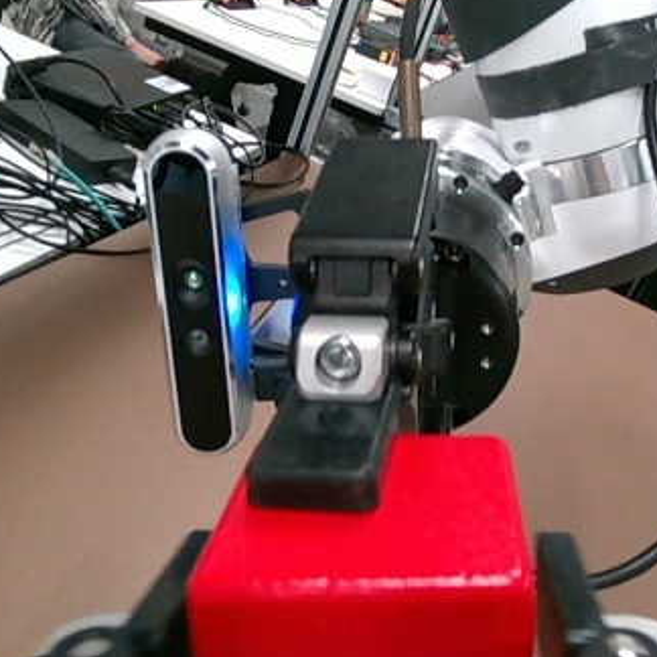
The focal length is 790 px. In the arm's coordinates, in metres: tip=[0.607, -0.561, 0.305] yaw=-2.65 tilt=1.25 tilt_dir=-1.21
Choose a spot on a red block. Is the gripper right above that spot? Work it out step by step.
Red block: at (349, 631)
Spot straight below the gripper: (380, 567)
Error right in the image: about -0.009 m
Error up in the image: about -0.032 m
Image right, in the arm's axes = (cos(yaw), sin(yaw)) = (cos(-2.65), sin(-2.65)) = (-0.882, -0.472)
Image up, in the arm's axes = (-sin(yaw), cos(yaw)) = (0.472, -0.882)
Move = error right * image right + error up * image up = -0.009 * (-0.882, -0.472) + (-0.032) * (0.472, -0.882) = (-0.007, 0.032) m
Target = tip + move = (0.607, -0.561) + (-0.007, 0.032) = (0.600, -0.529) m
Distance to move = sqrt((-0.007)^2 + 0.032^2) = 0.033 m
Lined up (within 0.02 m)? 0.033 >= 0.02, so no
